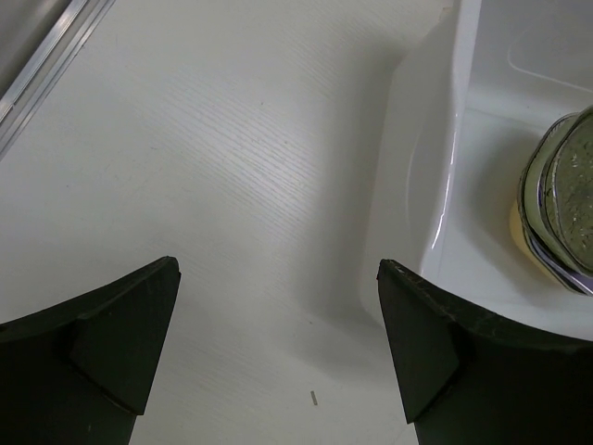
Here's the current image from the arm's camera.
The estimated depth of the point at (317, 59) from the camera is 35.1 cm.
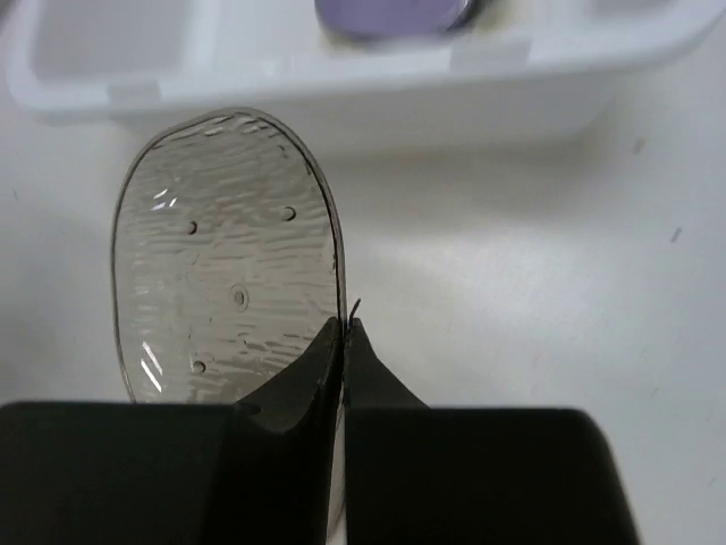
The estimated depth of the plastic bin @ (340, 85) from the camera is 24.0 cm.
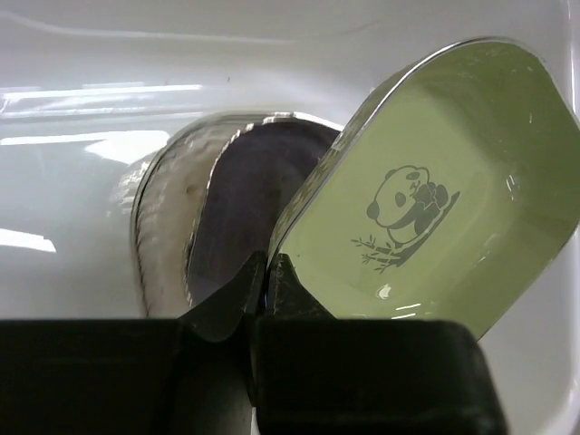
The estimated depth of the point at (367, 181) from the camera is 15.9 cm.
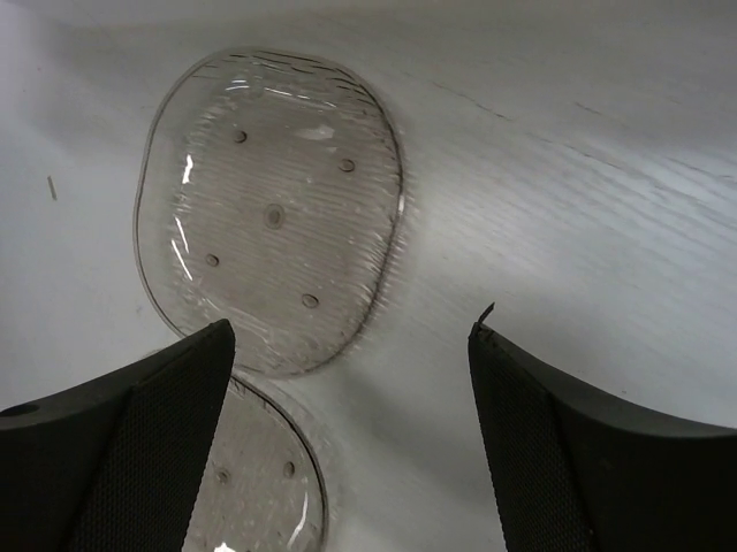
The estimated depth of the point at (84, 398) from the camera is 8.4 cm.
